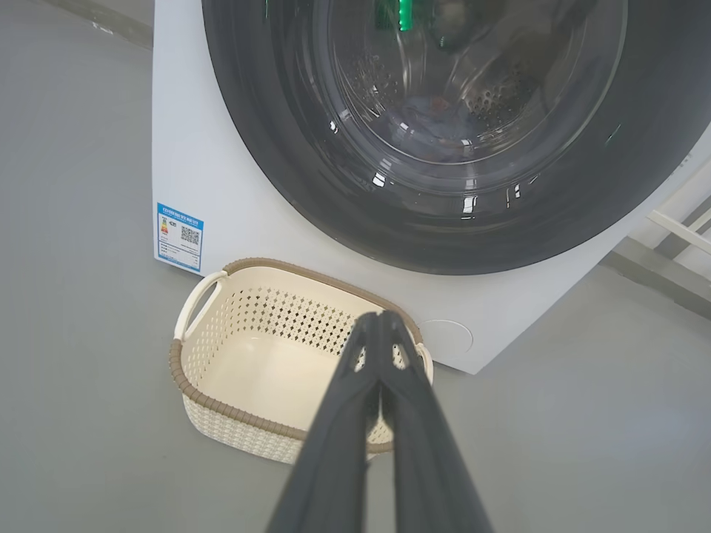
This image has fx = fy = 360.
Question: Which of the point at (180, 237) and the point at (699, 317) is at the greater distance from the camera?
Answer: the point at (699, 317)

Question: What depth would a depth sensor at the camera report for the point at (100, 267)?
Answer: 21.8 in

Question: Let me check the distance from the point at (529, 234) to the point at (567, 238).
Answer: 1.7 in

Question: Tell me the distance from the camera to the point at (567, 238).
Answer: 14.9 in

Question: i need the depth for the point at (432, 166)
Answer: 16.4 in

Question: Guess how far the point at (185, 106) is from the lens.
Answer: 16.0 in

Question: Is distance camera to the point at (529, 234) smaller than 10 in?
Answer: nope

